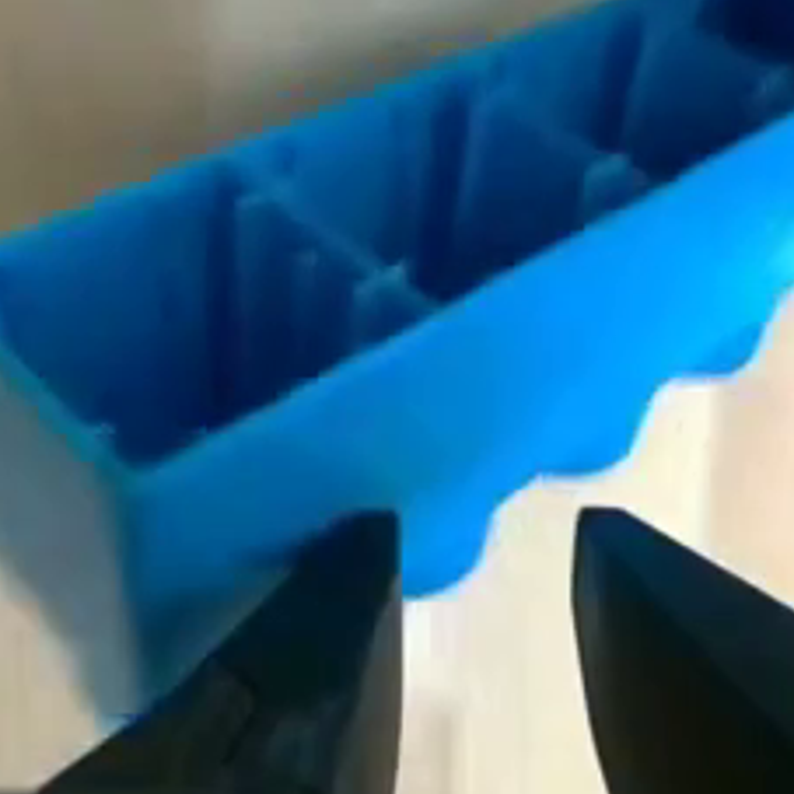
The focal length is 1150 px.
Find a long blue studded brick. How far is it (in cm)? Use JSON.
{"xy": [362, 320], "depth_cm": 10.7}
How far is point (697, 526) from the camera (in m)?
0.217
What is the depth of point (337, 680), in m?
0.072
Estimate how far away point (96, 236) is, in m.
0.110
